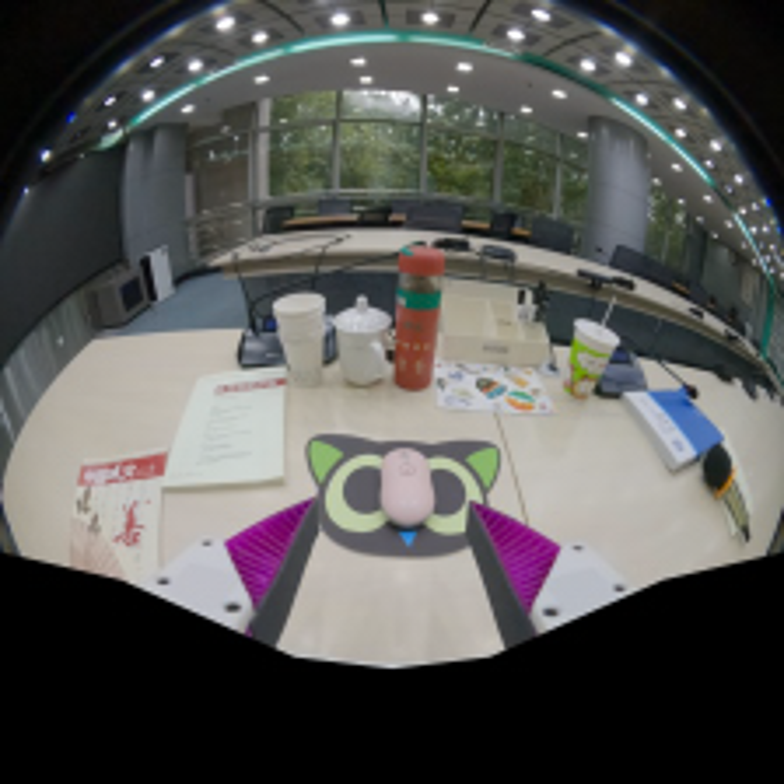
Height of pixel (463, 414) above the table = 0.0 centimetres
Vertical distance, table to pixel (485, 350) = 2.9 centimetres
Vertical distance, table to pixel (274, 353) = 2.1 centimetres
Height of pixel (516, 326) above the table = 6.7 centimetres
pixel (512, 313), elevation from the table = 8.2 centimetres
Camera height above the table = 29.9 centimetres
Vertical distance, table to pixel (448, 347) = 2.8 centimetres
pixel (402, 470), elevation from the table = 3.1 centimetres
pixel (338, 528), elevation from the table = 0.0 centimetres
